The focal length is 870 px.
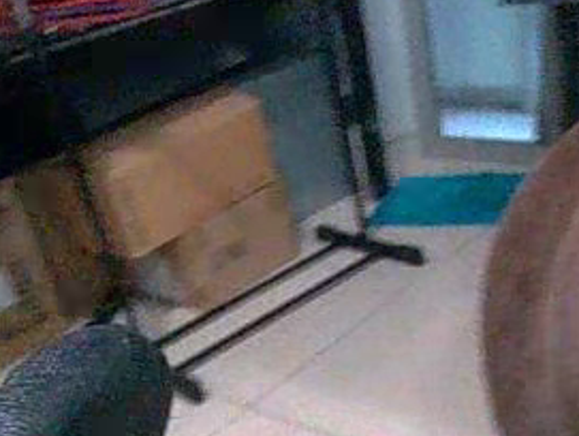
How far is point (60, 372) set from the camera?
0.083m

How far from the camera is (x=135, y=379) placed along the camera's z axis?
0.292 ft

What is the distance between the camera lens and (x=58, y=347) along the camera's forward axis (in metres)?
0.093

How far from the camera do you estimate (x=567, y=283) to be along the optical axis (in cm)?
70.0
